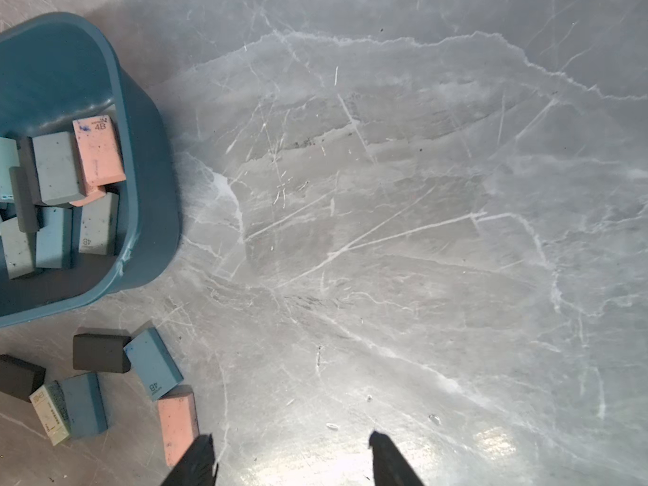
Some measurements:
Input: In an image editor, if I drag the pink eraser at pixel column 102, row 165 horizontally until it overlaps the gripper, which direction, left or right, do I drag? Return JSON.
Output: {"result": "right"}
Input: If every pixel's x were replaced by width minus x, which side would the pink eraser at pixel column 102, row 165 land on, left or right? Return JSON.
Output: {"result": "right"}
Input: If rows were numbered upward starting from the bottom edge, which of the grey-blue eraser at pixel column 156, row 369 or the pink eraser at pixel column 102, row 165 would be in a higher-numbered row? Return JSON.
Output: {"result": "the pink eraser"}
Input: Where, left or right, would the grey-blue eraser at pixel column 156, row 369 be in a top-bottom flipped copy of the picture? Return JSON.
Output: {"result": "left"}
